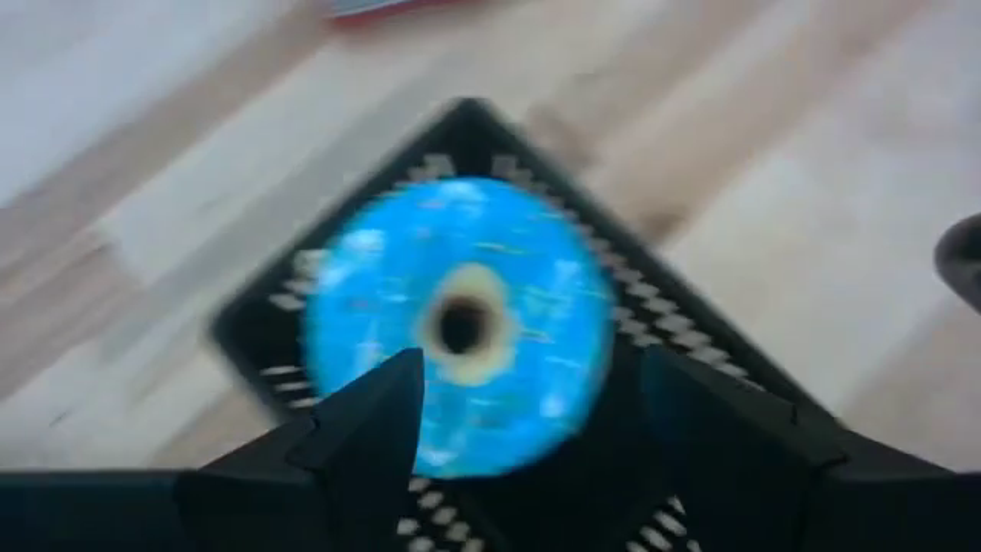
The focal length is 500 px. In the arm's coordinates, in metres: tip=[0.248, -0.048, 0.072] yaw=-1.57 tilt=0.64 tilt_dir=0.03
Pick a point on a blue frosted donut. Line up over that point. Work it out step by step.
Blue frosted donut: pixel (459, 321)
Where the gripper would land: (534, 377)
Error right in the picture ≈ -0.020 m
Error up in the picture ≈ 0.015 m
Picture right, in the arm's axes = (cos(yaw), sin(yaw)) = (cos(-1.57), sin(-1.57)) = (0.001, -1.000)
Picture up, in the arm's axes = (-sin(yaw), cos(yaw)) = (1.000, 0.001)
Move = error right × picture right + error up × picture up = -0.020 × (0.001, -1.000) + 0.015 × (1.000, 0.001) = (0.015, 0.020) m
New position = tip + move = (0.248, -0.048) + (0.015, 0.020) = (0.263, -0.028) m
Length of the move = √(0.015² + 0.020²) = 0.025 m
Already lined up (within 0.02 m)? 0.025 ≥ 0.02, so no
